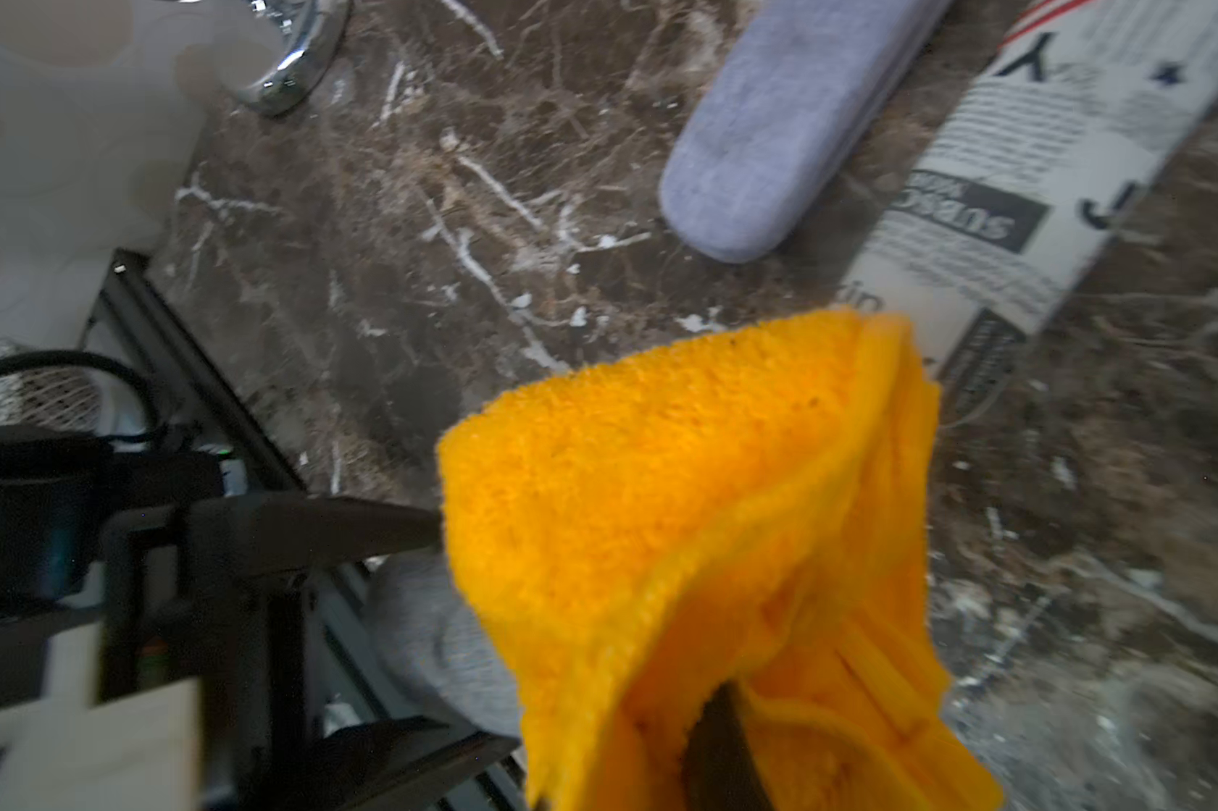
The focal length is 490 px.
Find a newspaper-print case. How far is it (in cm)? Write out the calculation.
Pixel: (1074, 139)
Edge pixels: (969, 86), (1132, 207)
Size in the image = sqrt((1132 - 969)**2 + (207 - 86)**2) = 203 px
True size ~ 6.1 cm
Distance from the camera = focal length * true size / size in the image = 490 * 6.1 / 203 = 14.7 cm
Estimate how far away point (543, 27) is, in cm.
28.3
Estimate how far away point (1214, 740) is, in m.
0.147
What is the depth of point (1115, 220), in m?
0.142
